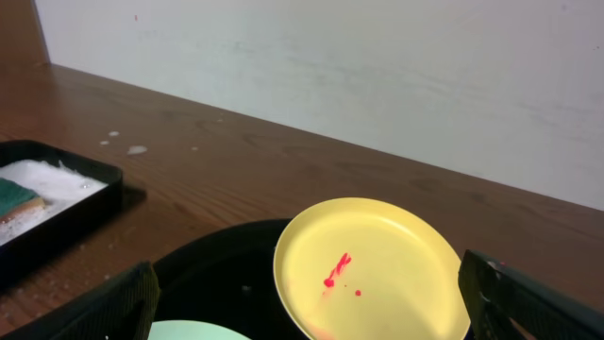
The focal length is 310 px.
With respect to the fingers, the tray at x=217, y=269 is located on the left.
With respect to the fingers, the yellow plate at x=378, y=264 is located on the right.
The gripper's remaining advance to be level with the tray at x=217, y=269 is 16 centimetres.
